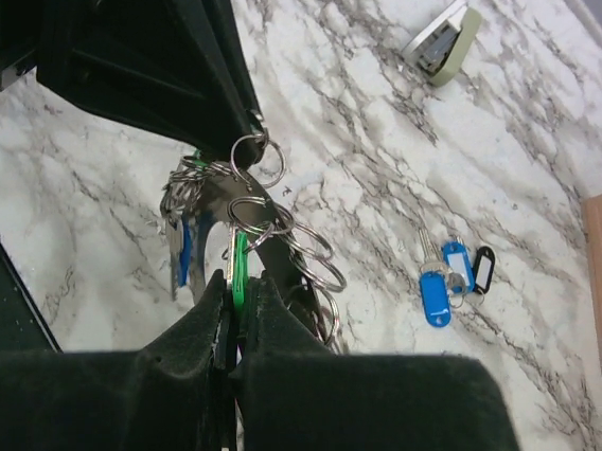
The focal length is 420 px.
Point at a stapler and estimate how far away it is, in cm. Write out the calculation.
Location: (438, 50)
Opposite edges: (430, 25), (464, 58)
Apparent span = sqrt((464 - 430)**2 + (58 - 25)**2) = 47 px
Real span ~ 4.9 cm
Depth = focal length * real span / apparent span = 420 * 4.9 / 47 = 43.8 cm
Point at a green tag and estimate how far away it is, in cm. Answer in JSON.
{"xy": [240, 275], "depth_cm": 12.1}
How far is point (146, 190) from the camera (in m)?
0.327
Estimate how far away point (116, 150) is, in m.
0.329
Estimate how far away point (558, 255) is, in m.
0.418
